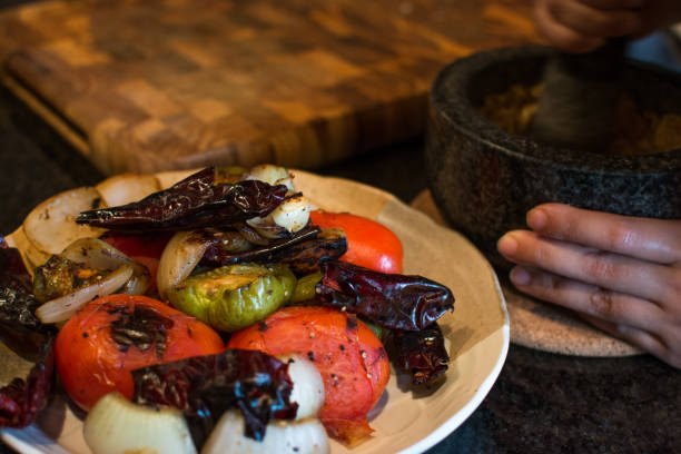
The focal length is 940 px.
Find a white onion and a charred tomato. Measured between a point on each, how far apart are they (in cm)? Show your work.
White onion: pixel (82, 296), depth ≈ 41.0 cm
Charred tomato: pixel (124, 344), depth ≈ 38.2 cm
Gap across the image ≈ 3.0 cm
Depth gap = 41.0 − 38.2 = 2.8 cm
Distance = √(gap across the image² + depth gap²) = √(3.0² + 2.8²) = 4.1 cm
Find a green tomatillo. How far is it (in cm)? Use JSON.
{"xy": [234, 294], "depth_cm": 40.1}
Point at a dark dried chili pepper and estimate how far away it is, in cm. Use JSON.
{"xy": [191, 205], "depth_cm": 42.9}
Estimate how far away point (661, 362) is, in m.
0.479
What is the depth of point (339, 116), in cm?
64.6
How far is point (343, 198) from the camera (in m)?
0.541
